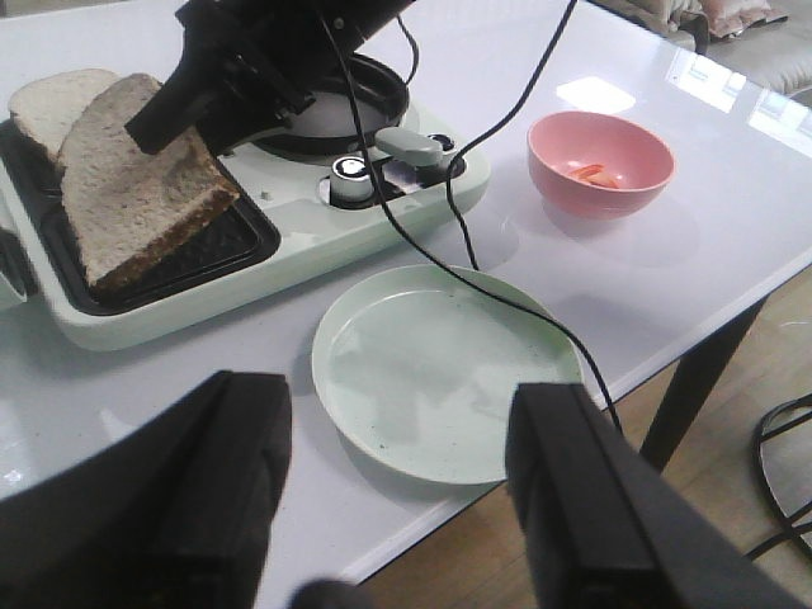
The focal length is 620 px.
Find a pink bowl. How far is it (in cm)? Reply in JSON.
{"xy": [574, 140], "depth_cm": 63.0}
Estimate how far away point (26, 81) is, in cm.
66.4
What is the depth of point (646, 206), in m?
0.617
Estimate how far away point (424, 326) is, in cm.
46.6
